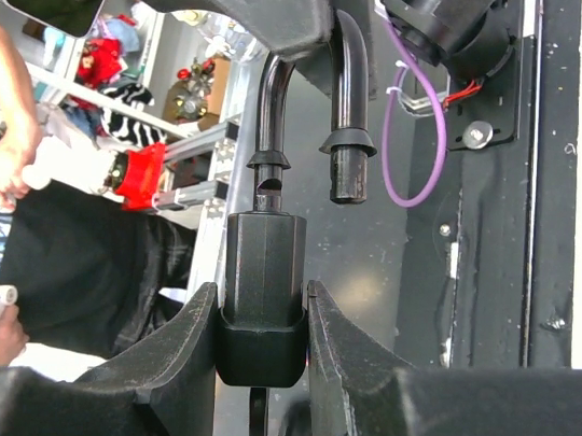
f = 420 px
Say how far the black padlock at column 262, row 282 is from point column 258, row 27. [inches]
2.5
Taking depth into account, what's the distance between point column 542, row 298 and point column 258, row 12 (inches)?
14.3
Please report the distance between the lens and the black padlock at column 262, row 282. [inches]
4.5
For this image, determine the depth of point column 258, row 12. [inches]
3.6
